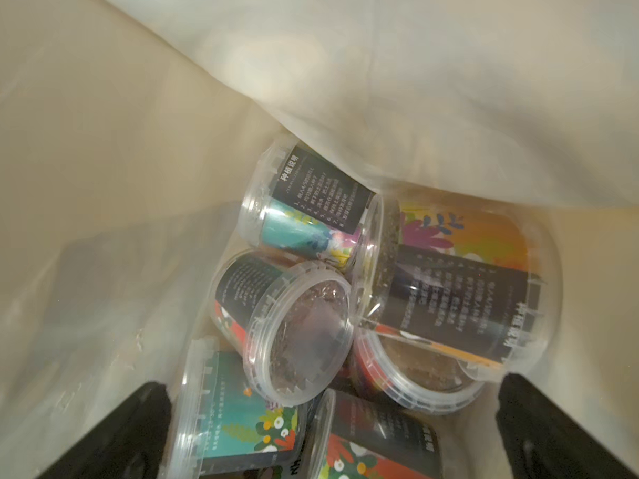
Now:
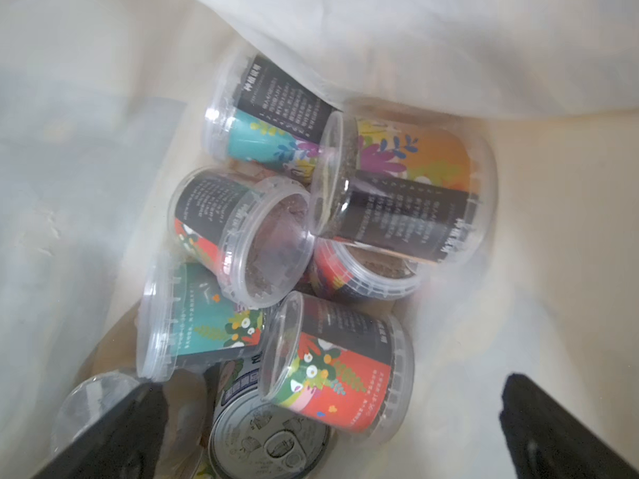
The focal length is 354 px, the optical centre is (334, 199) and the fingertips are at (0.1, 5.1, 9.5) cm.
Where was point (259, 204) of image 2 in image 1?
[288, 289]
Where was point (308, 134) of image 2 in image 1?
[342, 224]
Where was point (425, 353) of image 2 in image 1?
[484, 474]
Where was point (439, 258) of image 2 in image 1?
[501, 355]
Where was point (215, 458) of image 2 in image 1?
out of view
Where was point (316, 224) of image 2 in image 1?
[356, 312]
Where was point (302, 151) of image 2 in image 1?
[336, 240]
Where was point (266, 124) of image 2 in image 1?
[300, 213]
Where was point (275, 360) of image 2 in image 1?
[309, 469]
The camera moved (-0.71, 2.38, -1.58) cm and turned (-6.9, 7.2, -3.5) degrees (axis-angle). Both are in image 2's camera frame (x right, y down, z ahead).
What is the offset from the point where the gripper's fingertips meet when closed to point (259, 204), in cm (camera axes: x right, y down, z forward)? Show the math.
Match in image 1: (288, 289)
Lens distortion: small, but non-square pixels can throw off triangulation
Depth: about 18.9 cm
Right of the camera = (x - centre x) * depth / focal length = (259 - 334) * 18.9 / 354 = -4.0 cm
Down from the camera = (y - centre y) * depth / focal length = (204 - 199) * 18.9 / 354 = 0.3 cm
From the fingertips = (right, down, depth) - fingertips = (-4.0, 0.3, 18.9) - (0.1, 5.1, 9.5) = (-4.1, -4.8, 9.4) cm
If I closed now, would that point be between the fingertips? no
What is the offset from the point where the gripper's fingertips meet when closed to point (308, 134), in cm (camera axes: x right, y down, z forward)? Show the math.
Match in image 1: (342, 224)
Lens distortion: small, but non-square pixels can throw off triangulation
Depth: about 21.5 cm
Right of the camera: about -1.6 cm
Down from the camera: about -3.7 cm
From the fingertips = (right, down, depth) - fingertips = (-1.6, -3.7, 21.5) - (0.1, 5.1, 9.5) = (-1.7, -8.8, 12.0) cm
If I closed now, would that point be between the fingertips? no
